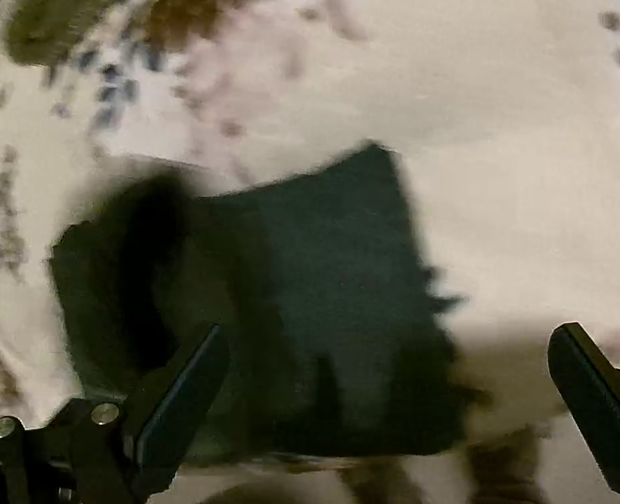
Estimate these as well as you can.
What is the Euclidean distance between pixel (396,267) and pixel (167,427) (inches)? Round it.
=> About 6 inches apart.
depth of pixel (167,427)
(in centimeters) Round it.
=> 8 centimeters, roughly.
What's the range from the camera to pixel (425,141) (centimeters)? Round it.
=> About 19 centimeters.
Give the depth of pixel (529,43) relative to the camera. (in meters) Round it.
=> About 0.16 meters from the camera.
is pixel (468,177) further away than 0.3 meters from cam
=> No.
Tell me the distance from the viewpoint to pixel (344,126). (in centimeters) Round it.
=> Roughly 22 centimeters from the viewpoint.
